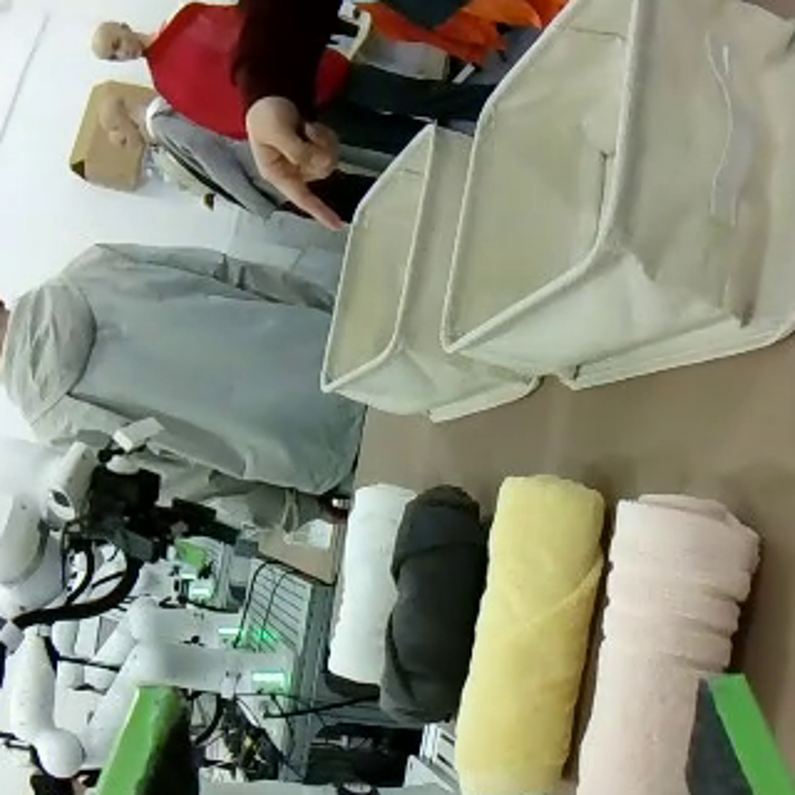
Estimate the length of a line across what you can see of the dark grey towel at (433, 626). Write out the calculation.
True size ≈ 21.3 cm
Edge pixels: (424, 724), (446, 487)
Size in the image = √((446 - 424)² + (724 - 487)²) = 238 px
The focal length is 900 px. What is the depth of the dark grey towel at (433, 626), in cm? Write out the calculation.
Distance = focal length · true size / size in the image = 900 · 21.3 / 238 = 80.5 cm
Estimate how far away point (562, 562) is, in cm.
59.5
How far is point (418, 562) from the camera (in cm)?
78.8
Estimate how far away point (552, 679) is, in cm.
58.9
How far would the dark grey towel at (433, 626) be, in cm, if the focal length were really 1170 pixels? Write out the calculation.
Distance = focal length · true size / size in the image = 1170 · 21.3 / 238 = 104.7 cm
